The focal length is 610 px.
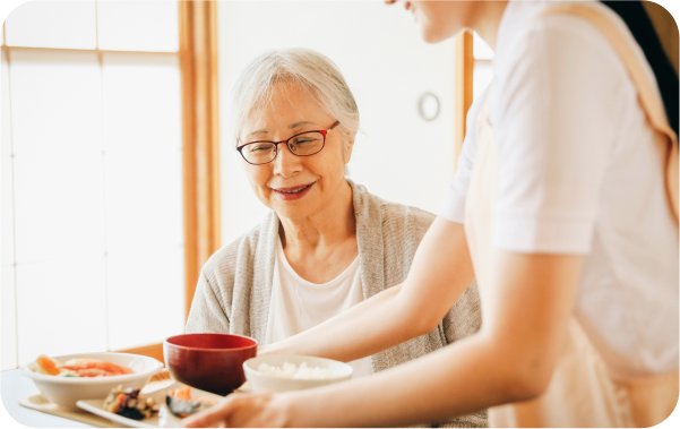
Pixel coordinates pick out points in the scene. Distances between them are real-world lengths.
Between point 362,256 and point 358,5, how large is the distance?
2.74 metres

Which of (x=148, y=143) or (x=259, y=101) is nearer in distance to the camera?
(x=259, y=101)

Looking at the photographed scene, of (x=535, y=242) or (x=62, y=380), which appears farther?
(x=62, y=380)

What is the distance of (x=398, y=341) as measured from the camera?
1.18m

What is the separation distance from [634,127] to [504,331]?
0.85 feet

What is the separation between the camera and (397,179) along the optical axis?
3.97 metres

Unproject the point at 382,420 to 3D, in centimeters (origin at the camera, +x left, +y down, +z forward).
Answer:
(-5, 24, 71)

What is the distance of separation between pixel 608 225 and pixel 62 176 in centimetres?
381

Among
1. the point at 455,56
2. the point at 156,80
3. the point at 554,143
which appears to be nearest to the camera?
the point at 554,143

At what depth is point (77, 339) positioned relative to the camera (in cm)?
394

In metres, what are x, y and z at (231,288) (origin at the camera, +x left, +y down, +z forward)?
(0.33, 0.22, 1.83)

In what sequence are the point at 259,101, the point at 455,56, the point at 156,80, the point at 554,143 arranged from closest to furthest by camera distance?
the point at 554,143 → the point at 259,101 → the point at 455,56 → the point at 156,80

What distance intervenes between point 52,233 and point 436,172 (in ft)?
8.03

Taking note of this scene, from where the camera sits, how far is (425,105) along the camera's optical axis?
12.4ft

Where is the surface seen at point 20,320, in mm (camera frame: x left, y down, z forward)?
(1947, 649, 3709)

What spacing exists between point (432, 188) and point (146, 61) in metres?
2.11

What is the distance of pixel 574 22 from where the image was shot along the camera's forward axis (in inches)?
24.3

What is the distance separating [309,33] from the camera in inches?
166

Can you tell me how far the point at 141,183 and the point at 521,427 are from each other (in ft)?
12.4

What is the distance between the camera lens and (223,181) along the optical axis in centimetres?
438

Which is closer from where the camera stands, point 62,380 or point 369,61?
point 62,380

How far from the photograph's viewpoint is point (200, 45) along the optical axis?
427 cm

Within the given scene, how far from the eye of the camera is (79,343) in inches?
156
